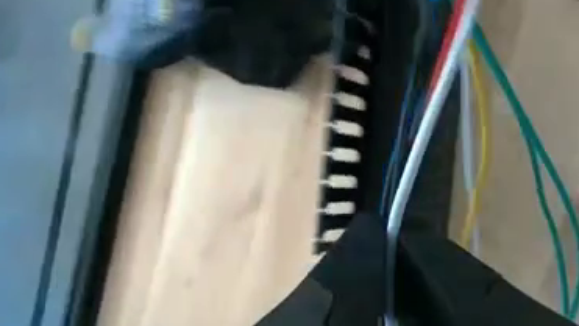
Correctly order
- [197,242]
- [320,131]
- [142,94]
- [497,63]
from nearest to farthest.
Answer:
1. [497,63]
2. [320,131]
3. [197,242]
4. [142,94]

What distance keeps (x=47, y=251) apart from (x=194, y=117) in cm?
188.4

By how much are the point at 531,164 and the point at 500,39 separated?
64 mm

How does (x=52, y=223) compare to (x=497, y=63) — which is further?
(x=52, y=223)

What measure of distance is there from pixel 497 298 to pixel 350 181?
19.7 centimetres

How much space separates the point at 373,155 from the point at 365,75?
42mm

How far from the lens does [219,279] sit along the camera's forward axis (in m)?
0.358

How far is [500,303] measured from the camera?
0.064m

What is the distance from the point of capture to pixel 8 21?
2349 mm

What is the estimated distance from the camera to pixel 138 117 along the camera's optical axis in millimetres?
420

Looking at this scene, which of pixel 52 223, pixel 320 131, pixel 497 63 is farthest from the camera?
pixel 52 223

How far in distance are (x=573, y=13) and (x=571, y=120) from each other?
50mm

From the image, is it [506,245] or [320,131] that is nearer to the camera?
[506,245]

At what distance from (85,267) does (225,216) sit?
0.495ft

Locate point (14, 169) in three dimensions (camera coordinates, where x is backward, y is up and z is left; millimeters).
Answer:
(-2225, -24, 1146)

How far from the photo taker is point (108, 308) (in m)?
0.440

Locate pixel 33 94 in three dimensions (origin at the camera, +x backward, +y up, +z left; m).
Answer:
(-2.170, 0.285, 1.048)

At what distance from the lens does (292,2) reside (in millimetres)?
299

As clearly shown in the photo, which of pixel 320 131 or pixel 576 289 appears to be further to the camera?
pixel 320 131

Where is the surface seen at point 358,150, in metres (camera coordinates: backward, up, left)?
(-0.263, 0.007, -0.036)

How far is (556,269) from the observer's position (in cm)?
22.1

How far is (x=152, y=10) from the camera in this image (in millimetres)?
361

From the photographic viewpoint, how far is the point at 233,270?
1.148ft
